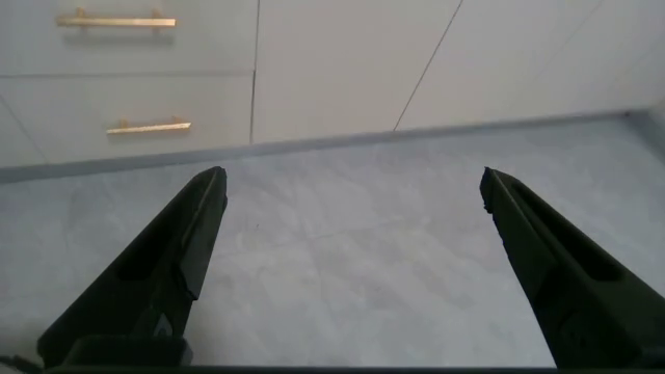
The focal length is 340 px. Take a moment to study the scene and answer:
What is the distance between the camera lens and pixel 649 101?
1416mm

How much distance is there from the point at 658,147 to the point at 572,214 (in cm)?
70.0

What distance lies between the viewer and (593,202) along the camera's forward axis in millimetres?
1128

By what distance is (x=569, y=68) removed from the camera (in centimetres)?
101.3

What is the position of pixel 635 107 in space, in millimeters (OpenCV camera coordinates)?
(1295, -346, 1411)

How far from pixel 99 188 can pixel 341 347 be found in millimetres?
650

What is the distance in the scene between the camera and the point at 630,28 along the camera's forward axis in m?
0.930

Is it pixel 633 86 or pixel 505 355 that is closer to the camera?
pixel 505 355

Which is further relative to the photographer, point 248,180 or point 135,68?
point 248,180

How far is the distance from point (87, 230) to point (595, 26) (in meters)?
1.330

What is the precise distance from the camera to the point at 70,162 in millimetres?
690

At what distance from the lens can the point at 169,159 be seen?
82.1cm

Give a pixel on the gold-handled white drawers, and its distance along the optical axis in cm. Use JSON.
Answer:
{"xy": [125, 94], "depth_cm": 59.5}

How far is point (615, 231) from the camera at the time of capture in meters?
1.089

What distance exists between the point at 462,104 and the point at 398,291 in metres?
0.580

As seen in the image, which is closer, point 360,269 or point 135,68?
point 135,68

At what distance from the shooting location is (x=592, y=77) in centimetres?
109.9

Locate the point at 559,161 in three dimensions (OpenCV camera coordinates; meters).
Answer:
(0.816, -0.097, 1.188)
